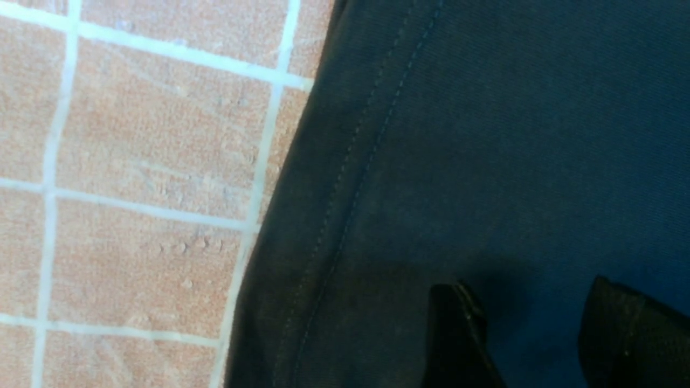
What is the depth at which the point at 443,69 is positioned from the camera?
5.01 inches

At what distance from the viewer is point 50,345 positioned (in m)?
0.135

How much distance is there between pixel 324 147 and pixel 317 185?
0.010 metres

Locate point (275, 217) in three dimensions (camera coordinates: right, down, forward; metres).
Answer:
(-0.019, 0.005, 0.132)

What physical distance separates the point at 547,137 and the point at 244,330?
4.00 inches

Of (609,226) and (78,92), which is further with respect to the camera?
(609,226)

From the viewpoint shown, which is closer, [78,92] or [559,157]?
[78,92]

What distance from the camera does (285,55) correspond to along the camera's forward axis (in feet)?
0.402

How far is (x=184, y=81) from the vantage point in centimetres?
12.0

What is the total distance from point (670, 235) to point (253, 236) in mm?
125

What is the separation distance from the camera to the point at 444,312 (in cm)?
10.1

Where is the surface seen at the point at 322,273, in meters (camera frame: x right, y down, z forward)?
(-0.007, 0.021, 0.139)

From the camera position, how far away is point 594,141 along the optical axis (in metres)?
0.138

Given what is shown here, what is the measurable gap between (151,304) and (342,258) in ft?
0.179

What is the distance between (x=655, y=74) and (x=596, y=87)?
0.055ft

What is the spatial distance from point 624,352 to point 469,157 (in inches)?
2.34

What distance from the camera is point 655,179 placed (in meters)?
0.143

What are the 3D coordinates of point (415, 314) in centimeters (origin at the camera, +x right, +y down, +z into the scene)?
(2.1, 3.5, 14.8)

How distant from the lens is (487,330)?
0.153 m

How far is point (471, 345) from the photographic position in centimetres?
9.1
